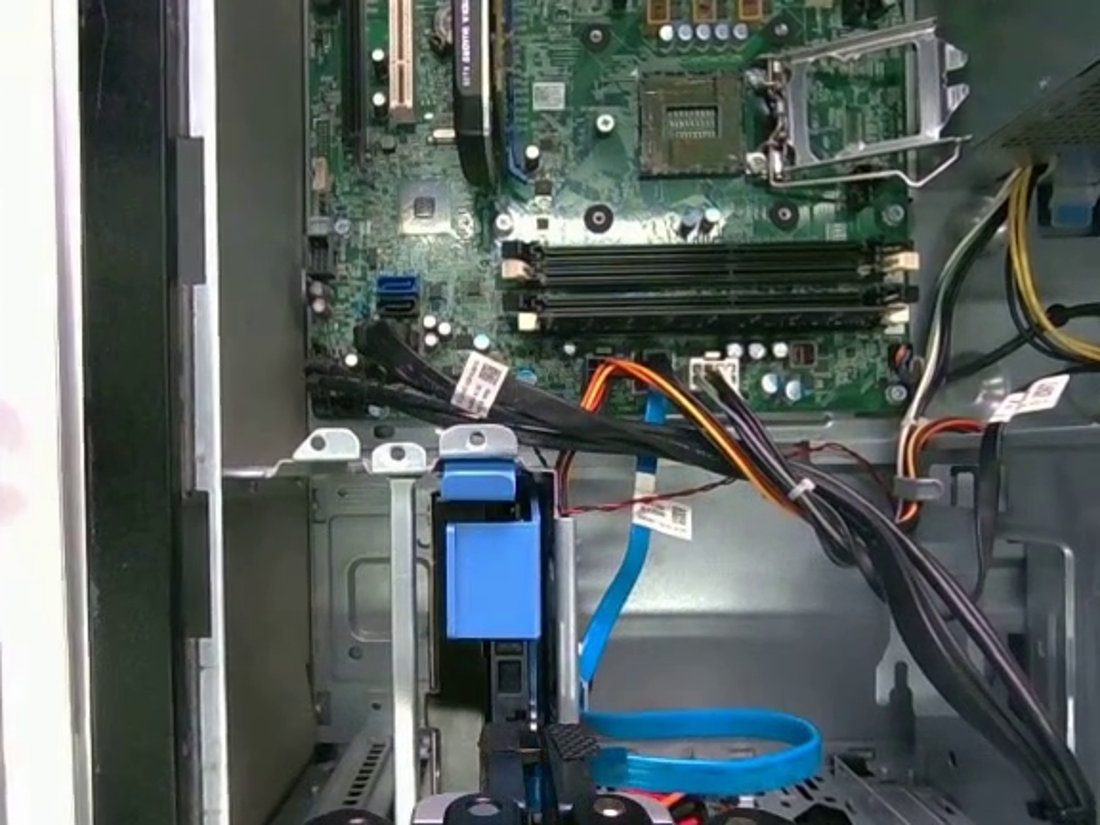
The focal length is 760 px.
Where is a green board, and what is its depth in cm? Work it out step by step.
Pixel: (571, 81)
Edges: (312, 207), (906, 207)
Span in pixels = 906 − 312 = 594 px
Physical span ≈ 24.2 cm
Distance from the camera = focal length × physical span / span in pixels = 760 × 24.2 / 594 = 31.0 cm
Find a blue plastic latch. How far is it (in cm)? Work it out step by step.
Pixel: (491, 554)
Edges: (493, 522), (493, 638)
Span in pixels = 638 − 522 = 116 px
Physical span ≈ 2.6 cm
Distance from the camera = focal length × physical span / span in pixels = 760 × 2.6 / 116 = 17.0 cm
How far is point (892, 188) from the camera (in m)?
0.30
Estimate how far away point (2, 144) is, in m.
0.34
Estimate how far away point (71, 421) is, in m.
0.34
